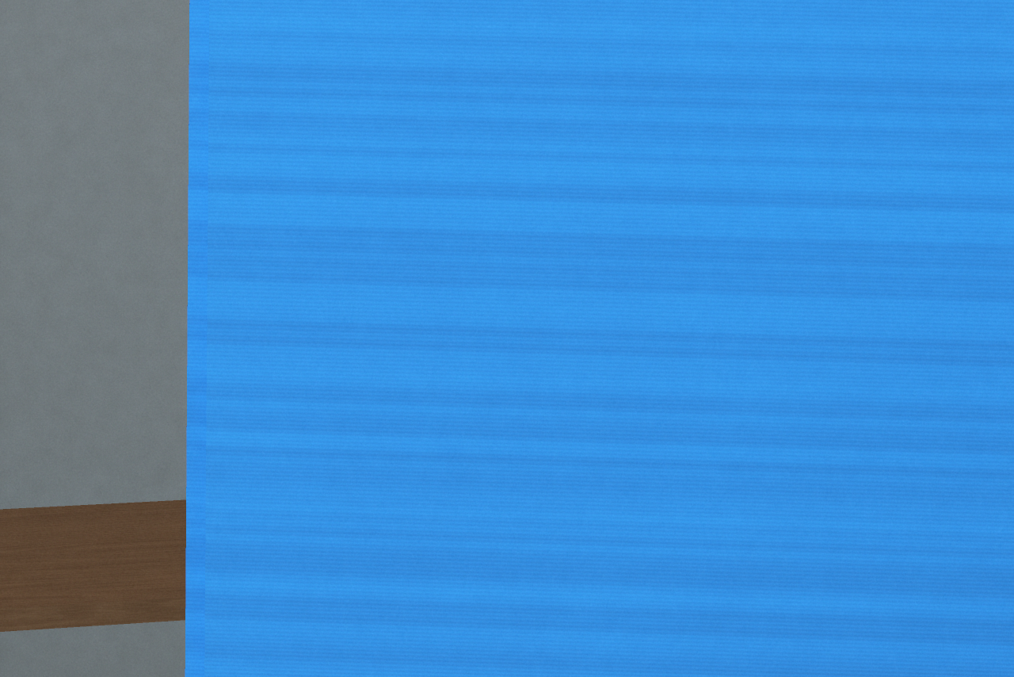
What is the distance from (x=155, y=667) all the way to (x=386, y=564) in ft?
12.554

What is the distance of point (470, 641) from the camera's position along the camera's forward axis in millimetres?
567

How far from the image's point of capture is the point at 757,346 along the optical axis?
55.8 centimetres

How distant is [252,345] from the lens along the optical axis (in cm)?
56.3

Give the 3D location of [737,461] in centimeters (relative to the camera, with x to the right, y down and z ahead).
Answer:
(3.4, 1.8, 56.1)

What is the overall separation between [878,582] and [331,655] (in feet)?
0.269

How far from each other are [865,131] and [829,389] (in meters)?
0.038

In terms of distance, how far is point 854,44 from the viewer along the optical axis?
1.807 feet

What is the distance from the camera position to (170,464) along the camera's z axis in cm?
431.7

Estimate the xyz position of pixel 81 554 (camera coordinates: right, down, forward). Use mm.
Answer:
(-254, 129, 2270)

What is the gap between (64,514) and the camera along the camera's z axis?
94.18 inches

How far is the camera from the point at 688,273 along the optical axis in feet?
1.828

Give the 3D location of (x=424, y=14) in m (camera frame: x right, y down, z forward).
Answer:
(-0.012, -0.047, 0.555)

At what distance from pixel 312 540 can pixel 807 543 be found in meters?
0.073

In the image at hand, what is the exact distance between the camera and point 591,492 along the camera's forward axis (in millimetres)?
563

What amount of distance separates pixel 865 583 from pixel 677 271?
0.054 meters

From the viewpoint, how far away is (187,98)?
13.948 feet

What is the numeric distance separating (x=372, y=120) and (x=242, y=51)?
22 millimetres
